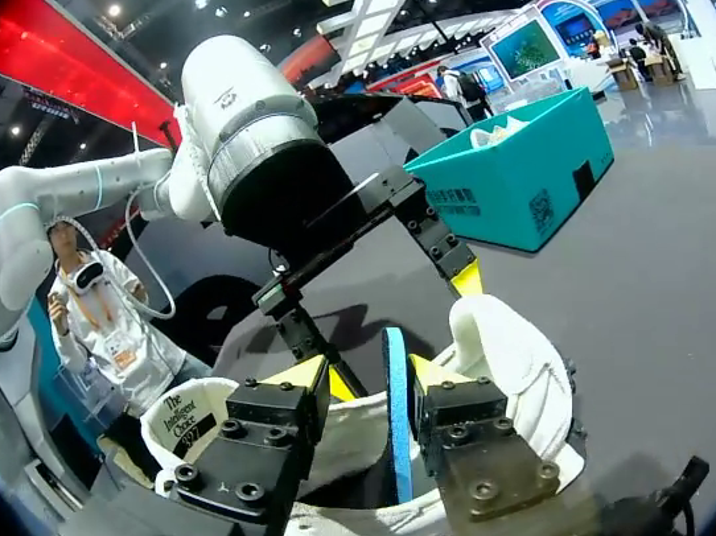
camera-to-surface at x=451, y=102 minus camera-to-surface at x=503, y=206 in meters? No need to be exact.

2.3

please estimate depth for the insole at x=396, y=408
[meters] No need to be exact.

0.1

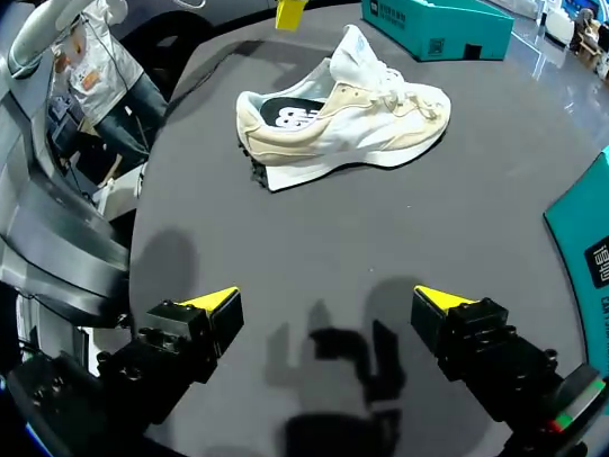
camera-to-teal shoebox at x=440, y=20 minus camera-to-surface at x=433, y=347 in meters? No need to be exact.

0.2

please estimate depth for the cream sneaker at x=345, y=116
[meters] No need to be exact.

0.2

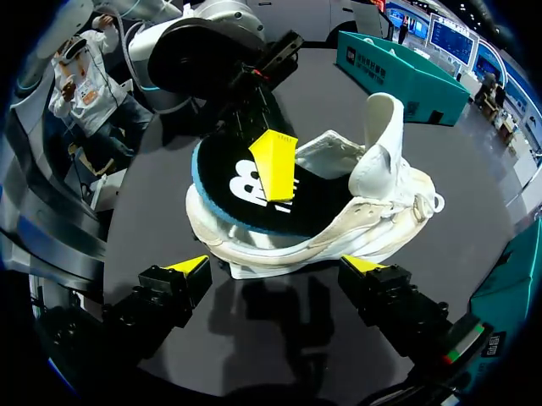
camera-to-surface at x=156, y=150 minus camera-to-surface at x=355, y=211 in meters? No need to be exact.

0.2

please estimate depth for the shoe at x=356, y=207
[meters] No need to be exact.

0.1

